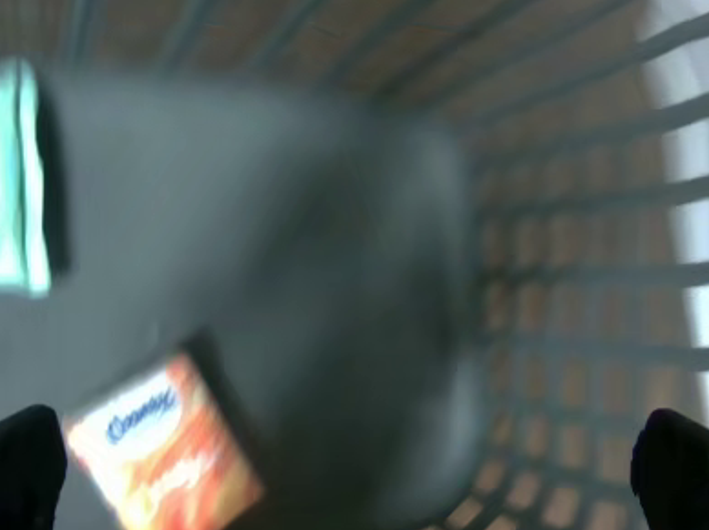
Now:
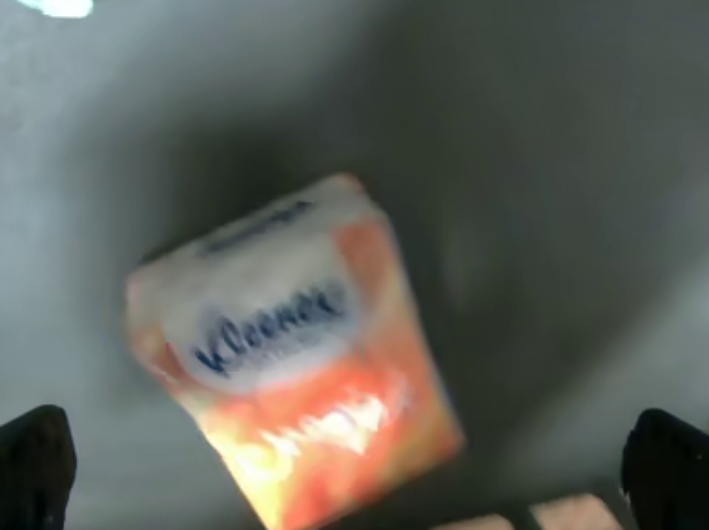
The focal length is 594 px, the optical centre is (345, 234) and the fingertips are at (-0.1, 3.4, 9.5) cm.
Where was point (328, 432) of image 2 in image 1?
[176, 481]
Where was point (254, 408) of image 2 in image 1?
[135, 468]
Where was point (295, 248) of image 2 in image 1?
[149, 378]
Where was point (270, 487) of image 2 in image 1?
[147, 525]
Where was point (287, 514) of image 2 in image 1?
out of view
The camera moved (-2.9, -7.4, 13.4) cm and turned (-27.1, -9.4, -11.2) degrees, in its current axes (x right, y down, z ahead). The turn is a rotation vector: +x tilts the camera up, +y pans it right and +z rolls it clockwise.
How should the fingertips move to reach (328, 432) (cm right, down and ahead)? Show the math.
In image 1: (176, 481)
Lens distortion: small
Without the rotation = (176, 481) rotated by (27.1, 9.4, 11.2) degrees = (272, 161)
Parallax in y = 161 − 432 = -271 px
Pixels from centre = 161 − 234 = -73 px
Depth = (focal length × move down − pixels from centre × move ahead) ÷ parallax = (594 × (-7.4) − (-73) × 13.4) ÷ (-271) = (-4395.6 − (-978.2)) ÷ (-271) = -3417.4 ÷ (-271) = 12.6 cm
Right of the camera = (x − centre x) × depth ÷ focal length = (328 − 345) × 12.6 ÷ 594 = -0.4 cm
Down from the camera = (y − centre y) × depth ÷ focal length = (432 − 234) × 12.6 ÷ 594 = 4.2 cm
Offset = (right, down, depth) − fingertips = (-0.4, 4.2, 12.6) − (-0.1, 3.4, 9.5) = (-0.3, 0.8, 3.1) cm
Between the fingers? no
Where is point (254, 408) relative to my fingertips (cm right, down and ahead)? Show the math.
In image 1: (135, 468)
Lens distortion: small
Without the rotation = (135, 468) rotated by (27.1, 9.4, 11.2) degrees = (237, 142)
Parallax in y = 142 − 408 = -266 px
Pixels from centre = 142 − 234 = -92 px
Depth = (focal length × move down − pixels from centre × move ahead) ÷ parallax = (594 × (-7.4) − (-92) × 13.4) ÷ (-266) = (-4395.6 − (-1232.8)) ÷ (-266) = -3162.8 ÷ (-266) = 11.9 cm
Right of the camera = (x − centre x) × depth ÷ focal length = (254 − 345) × 11.9 ÷ 594 = -1.8 cm
Down from the camera = (y − centre y) × depth ÷ focal length = (408 − 234) × 11.9 ÷ 594 = 3.5 cm
Offset = (right, down, depth) − fingertips = (-1.8, 3.5, 11.9) − (-0.1, 3.4, 9.5) = (-1.7, 0.1, 2.4) cm
Between the fingers? no
